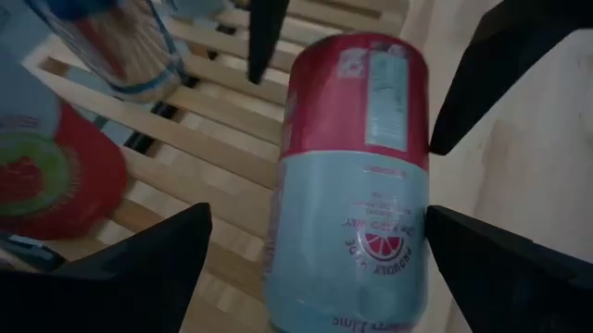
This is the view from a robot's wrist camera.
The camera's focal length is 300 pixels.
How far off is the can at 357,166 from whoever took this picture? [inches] 4
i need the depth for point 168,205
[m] 0.17
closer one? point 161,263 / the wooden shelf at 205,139 point 161,263
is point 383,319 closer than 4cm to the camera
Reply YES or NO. NO.
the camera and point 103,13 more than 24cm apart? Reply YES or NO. NO.
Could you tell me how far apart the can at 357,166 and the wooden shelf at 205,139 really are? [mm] 114
